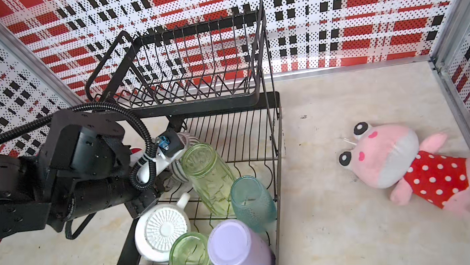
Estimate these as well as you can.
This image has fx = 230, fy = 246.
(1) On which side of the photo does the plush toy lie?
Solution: On the right side
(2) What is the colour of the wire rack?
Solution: The wire rack is black.
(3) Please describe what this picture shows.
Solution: A black robotic gripper reaches into a black wire dish rack holding cups and glasses, while a pink plush toy lies on the pale surface beside it, with a plaid-patterned barrier behind.
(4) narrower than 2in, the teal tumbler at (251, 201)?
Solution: No.
